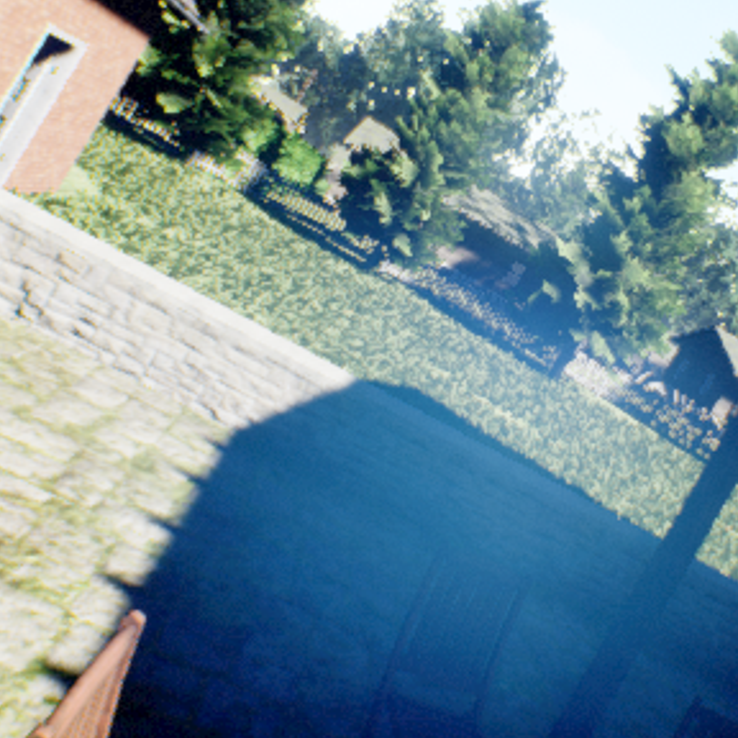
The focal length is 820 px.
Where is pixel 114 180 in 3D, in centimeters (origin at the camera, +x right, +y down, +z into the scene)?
(-478, -379, 1707)

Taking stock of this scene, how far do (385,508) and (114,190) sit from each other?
1041 centimetres

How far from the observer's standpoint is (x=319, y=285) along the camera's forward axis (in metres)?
18.4

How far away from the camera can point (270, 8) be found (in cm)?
2539

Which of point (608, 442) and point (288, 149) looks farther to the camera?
point (288, 149)

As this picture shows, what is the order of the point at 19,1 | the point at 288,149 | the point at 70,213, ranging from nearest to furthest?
the point at 19,1 < the point at 70,213 < the point at 288,149

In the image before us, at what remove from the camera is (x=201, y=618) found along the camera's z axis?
15.4 ft

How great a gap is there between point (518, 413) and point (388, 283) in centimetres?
1215

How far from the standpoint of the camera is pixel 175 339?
735cm

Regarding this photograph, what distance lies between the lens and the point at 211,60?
24672 mm

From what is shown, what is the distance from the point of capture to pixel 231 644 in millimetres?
4622

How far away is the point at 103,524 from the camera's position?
5112 millimetres

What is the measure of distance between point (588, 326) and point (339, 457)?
20476mm

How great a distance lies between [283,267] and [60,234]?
1044cm

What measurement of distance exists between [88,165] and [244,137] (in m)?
12.1

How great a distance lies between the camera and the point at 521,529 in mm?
7672

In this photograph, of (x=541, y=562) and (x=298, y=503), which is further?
(x=541, y=562)

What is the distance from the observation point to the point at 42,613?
4182 mm

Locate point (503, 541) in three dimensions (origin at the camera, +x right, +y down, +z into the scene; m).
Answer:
(1.29, 1.56, 7.70)

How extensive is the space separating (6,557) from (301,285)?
1234cm

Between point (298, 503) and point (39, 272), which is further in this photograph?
point (39, 272)

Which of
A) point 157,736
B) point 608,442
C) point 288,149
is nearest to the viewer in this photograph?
point 157,736

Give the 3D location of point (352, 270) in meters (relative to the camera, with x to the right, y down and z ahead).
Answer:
(-0.35, -3.14, 25.69)
